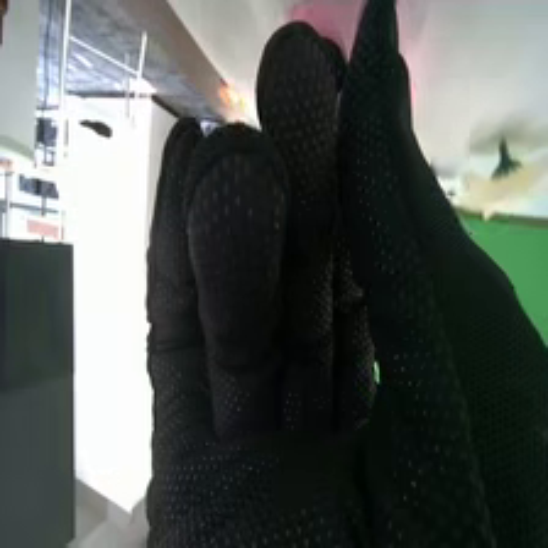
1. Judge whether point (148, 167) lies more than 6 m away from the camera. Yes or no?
no
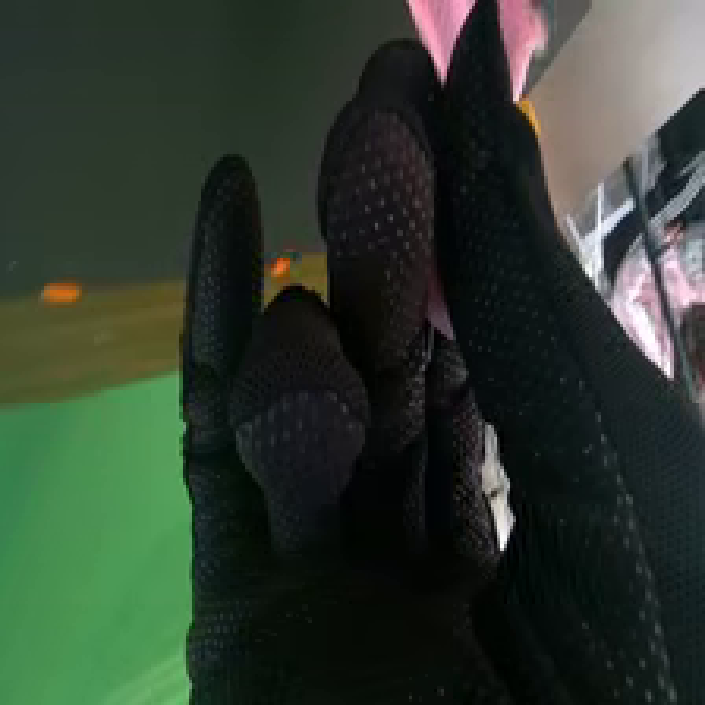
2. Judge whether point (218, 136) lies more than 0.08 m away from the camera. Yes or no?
yes
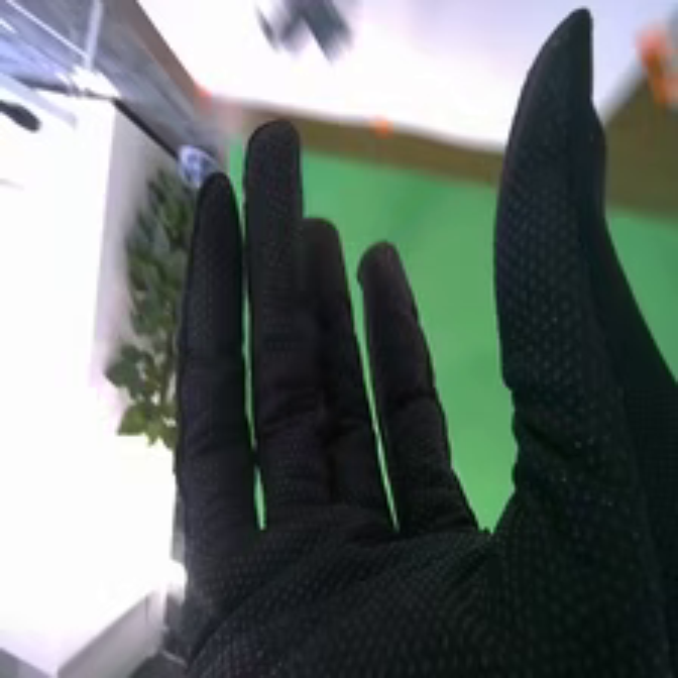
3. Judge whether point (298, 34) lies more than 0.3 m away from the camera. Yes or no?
no
